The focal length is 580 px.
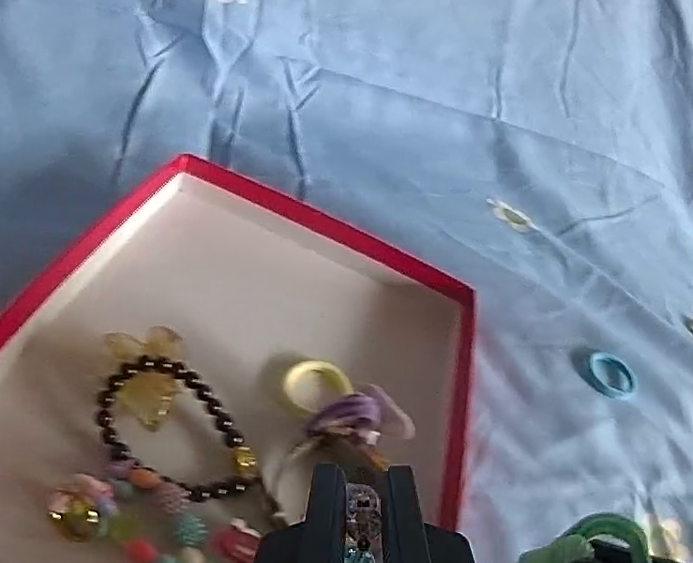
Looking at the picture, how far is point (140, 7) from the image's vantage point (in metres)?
0.426

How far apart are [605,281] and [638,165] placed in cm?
21.0

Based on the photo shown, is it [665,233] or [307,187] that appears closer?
[307,187]

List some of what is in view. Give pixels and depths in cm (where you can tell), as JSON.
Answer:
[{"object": "green hair tie", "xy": [600, 526]}, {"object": "blue ring-shaped hair tie", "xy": [606, 372]}, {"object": "yellow hair tie", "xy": [305, 382]}, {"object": "red-rimmed box", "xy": [462, 368], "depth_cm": 32.0}, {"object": "dark bead bracelet", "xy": [172, 432]}]

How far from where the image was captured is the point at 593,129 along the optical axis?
1.888 feet

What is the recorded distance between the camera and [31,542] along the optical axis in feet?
0.572

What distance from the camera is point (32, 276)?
28.4 cm

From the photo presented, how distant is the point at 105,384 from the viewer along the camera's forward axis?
8.65 inches

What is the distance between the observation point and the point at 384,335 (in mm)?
343

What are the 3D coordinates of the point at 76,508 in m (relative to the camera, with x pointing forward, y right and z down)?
(0.184, -0.100, 0.081)

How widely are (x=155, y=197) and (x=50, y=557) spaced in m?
0.225

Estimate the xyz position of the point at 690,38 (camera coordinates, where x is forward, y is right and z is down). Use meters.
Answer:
(0.588, 0.426, -0.317)

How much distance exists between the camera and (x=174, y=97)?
0.445m

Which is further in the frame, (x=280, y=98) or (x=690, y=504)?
(x=280, y=98)

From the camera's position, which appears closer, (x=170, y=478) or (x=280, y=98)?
(x=170, y=478)

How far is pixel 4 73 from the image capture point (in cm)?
39.4

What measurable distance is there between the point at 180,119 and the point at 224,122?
3.8cm

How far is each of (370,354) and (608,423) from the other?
16.9 centimetres
